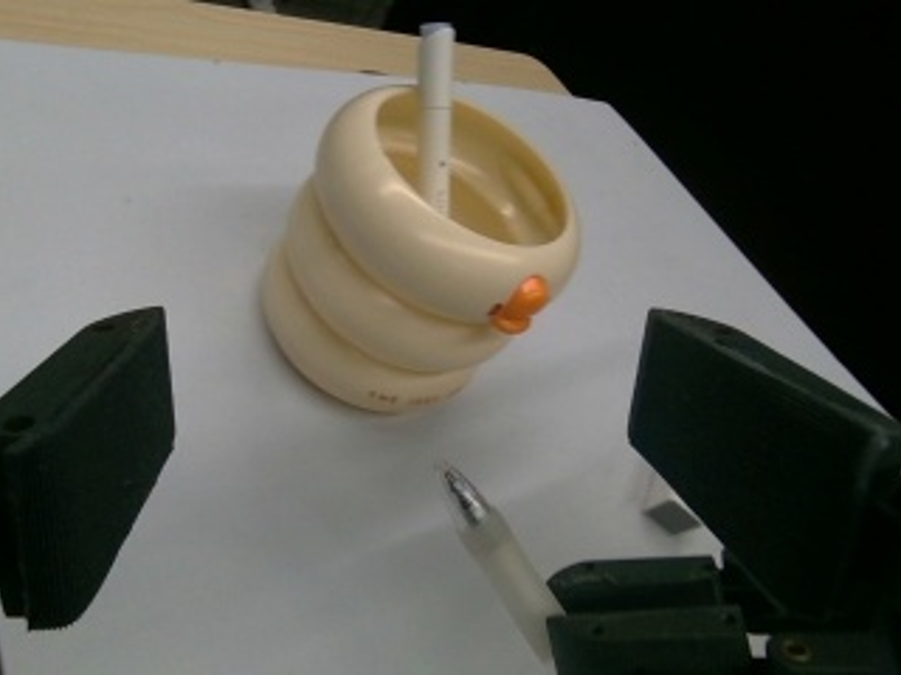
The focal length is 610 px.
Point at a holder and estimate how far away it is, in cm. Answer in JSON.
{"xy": [420, 265], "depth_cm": 18.9}
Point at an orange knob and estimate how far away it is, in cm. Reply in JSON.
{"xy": [522, 302], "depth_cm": 19.6}
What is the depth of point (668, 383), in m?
0.10
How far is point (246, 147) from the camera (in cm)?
32.4
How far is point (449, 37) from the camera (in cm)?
21.3
